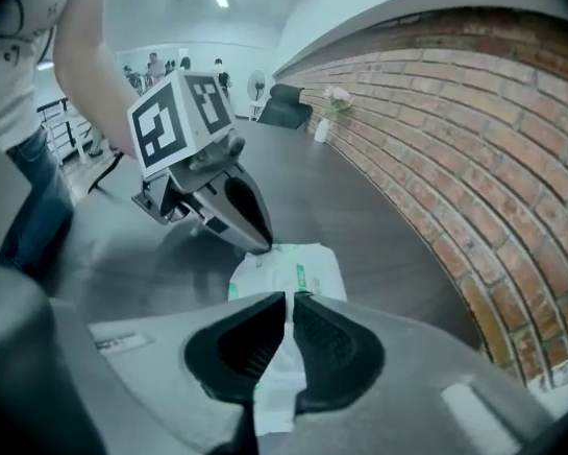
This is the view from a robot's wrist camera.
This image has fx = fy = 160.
(1) Of point x=310, y=76 and point x=288, y=156, which is a longer way from the camera?
Solution: Point x=310, y=76
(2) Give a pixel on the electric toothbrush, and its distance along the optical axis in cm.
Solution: Can't see any electric toothbrush
(3) Tell me how far it is between the wet wipes pack seen at x=291, y=268 and point x=203, y=237. Report lengths in cm. Round it.
Solution: 14 centimeters
